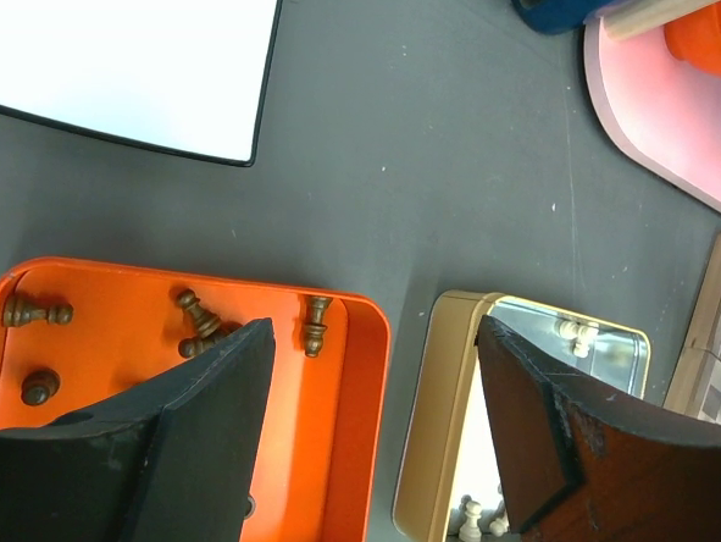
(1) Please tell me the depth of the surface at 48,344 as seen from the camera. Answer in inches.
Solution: 9.4 in
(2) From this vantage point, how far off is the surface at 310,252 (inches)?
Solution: 12.0 in
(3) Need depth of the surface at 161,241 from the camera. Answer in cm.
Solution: 26.6 cm
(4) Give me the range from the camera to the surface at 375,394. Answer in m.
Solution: 0.272 m
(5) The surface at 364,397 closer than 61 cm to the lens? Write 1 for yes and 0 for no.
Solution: 1
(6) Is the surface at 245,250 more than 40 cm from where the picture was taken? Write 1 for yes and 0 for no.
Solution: 0
